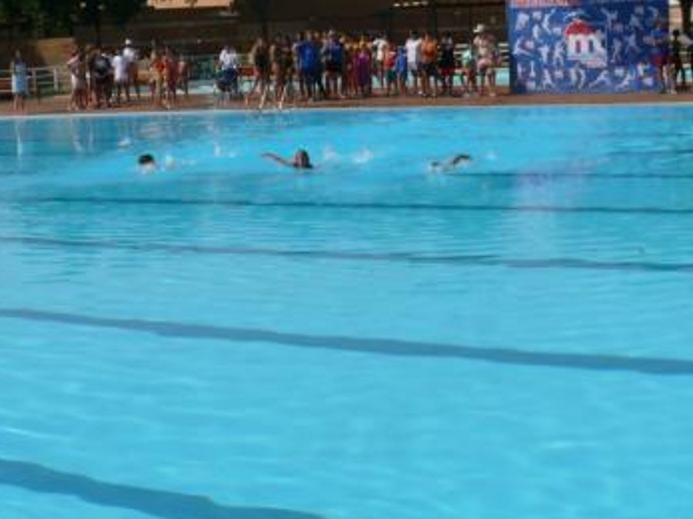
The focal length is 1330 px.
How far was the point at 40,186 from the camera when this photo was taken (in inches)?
630

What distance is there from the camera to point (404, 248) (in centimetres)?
1039

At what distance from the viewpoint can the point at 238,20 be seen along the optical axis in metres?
58.8

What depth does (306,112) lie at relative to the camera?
81.6 ft

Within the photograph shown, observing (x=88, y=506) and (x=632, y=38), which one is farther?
(x=632, y=38)

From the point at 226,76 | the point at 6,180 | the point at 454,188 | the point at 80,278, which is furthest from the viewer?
the point at 226,76

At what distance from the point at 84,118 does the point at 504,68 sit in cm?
1461

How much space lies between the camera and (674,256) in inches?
371

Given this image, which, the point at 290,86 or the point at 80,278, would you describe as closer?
the point at 80,278

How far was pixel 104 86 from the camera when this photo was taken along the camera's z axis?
2805 centimetres

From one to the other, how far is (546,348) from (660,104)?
575 inches

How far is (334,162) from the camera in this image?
16.7 m

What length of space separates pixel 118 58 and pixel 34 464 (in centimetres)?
2389

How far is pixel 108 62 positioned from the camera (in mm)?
28291

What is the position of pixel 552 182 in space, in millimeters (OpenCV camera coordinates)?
(2101, -786, 13538)

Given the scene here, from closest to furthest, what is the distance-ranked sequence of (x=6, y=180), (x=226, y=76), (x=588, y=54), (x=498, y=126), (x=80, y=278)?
(x=80, y=278) → (x=6, y=180) → (x=498, y=126) → (x=588, y=54) → (x=226, y=76)

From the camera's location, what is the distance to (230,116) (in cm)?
2516

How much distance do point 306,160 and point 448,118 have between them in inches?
268

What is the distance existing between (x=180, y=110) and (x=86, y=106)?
112 inches

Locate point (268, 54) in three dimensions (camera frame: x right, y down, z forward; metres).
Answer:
(-1.63, -4.27, 27.71)

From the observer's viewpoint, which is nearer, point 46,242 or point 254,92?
point 46,242

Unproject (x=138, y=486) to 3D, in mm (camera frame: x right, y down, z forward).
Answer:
(-837, 913, 5384)

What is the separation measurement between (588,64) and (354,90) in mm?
5421
